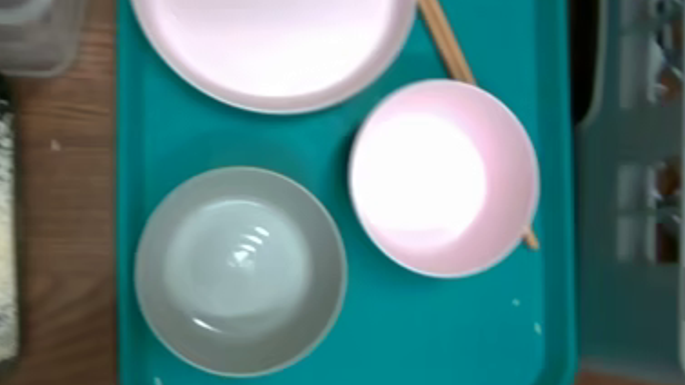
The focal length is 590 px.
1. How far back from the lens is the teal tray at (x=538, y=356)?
About 41.9 cm
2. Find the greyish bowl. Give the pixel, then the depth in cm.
(x=240, y=269), 37.1 cm
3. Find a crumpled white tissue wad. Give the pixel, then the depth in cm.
Not in view
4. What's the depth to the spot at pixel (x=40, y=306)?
About 34.9 cm
